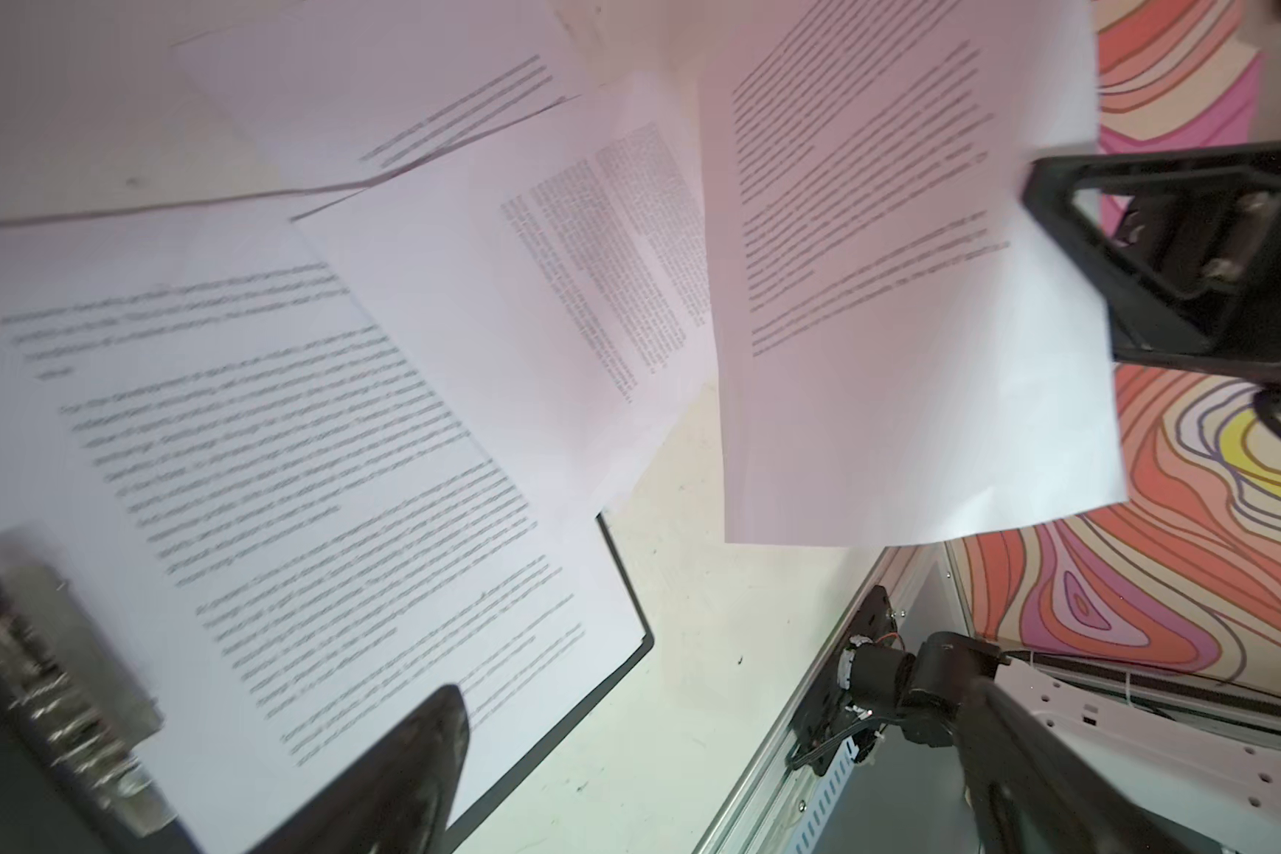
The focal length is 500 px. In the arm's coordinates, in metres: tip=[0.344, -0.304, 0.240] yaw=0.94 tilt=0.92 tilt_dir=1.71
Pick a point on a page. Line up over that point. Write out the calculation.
Page: pixel (299, 548)
Going straight down, the gripper lands at: (404, 582)
Error right in the picture ~ -0.044 m
Error up in the picture ~ 0.019 m
Picture right, in the arm's axes = (cos(yaw), sin(yaw)) = (cos(0.94), sin(0.94)) = (0.590, 0.808)
Picture up, in the arm's axes = (-sin(yaw), cos(yaw)) = (-0.808, 0.590)
Move = error right * picture right + error up * picture up = -0.044 * (0.590, 0.808) + 0.019 * (-0.808, 0.590) = (-0.041, -0.024) m
New position = tip + move = (0.344, -0.304) + (-0.041, -0.024) = (0.303, -0.328) m
Length of the move = sqrt((-0.041)**2 + (-0.024)**2) = 0.048 m
Already lined up (within 0.02 m)? 0.048 >= 0.02, so no
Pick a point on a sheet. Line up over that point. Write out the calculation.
Sheet: pixel (520, 259)
Going straight down, the gripper lands at: (404, 582)
Error right in the picture ~ 0.051 m
Error up in the picture ~ 0.180 m
Picture right, in the arm's axes = (cos(yaw), sin(yaw)) = (cos(0.94), sin(0.94)) = (0.590, 0.808)
Picture up, in the arm's axes = (-sin(yaw), cos(yaw)) = (-0.808, 0.590)
Move = error right * picture right + error up * picture up = 0.051 * (0.590, 0.808) + 0.180 * (-0.808, 0.590) = (-0.115, 0.147) m
New position = tip + move = (0.344, -0.304) + (-0.115, 0.147) = (0.229, -0.157) m
Length of the move = sqrt((-0.115)**2 + 0.147**2) = 0.187 m
Already lined up (within 0.02 m)? 0.187 >= 0.02, so no
